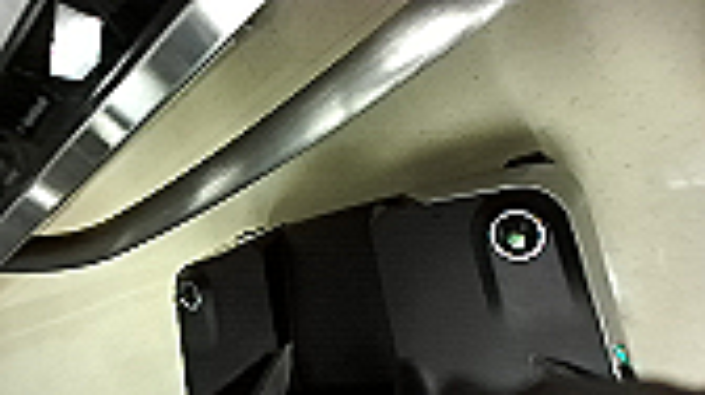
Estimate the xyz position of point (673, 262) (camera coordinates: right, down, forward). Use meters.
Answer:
(0.498, 0.101, 0.586)

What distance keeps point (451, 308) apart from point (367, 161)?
1.417ft

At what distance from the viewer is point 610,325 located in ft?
1.352

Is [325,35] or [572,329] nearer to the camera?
[572,329]

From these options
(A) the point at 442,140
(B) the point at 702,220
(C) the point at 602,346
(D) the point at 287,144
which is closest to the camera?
(D) the point at 287,144

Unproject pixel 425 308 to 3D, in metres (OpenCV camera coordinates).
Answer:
(0.092, 0.138, 0.469)

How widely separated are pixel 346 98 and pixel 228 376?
589 millimetres

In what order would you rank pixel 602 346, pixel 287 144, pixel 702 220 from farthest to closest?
pixel 702 220 > pixel 602 346 > pixel 287 144

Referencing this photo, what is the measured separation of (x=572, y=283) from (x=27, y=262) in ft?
1.634

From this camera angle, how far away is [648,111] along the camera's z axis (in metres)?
0.592

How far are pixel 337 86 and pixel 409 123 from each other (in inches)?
24.07

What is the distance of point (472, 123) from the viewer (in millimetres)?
719

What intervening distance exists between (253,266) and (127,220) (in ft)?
1.164

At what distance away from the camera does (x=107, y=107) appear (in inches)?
8.24

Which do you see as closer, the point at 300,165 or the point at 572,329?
the point at 572,329

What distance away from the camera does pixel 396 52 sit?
167 millimetres

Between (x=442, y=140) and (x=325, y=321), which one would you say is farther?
(x=442, y=140)

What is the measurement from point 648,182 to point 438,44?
0.612 metres

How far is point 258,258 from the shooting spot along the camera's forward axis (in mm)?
609

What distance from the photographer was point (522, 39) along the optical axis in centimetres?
67.4

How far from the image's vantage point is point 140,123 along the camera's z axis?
8.33 inches

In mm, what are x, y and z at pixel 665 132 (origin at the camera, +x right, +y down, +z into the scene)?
(483, -100, 583)

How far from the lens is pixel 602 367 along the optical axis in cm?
38.5
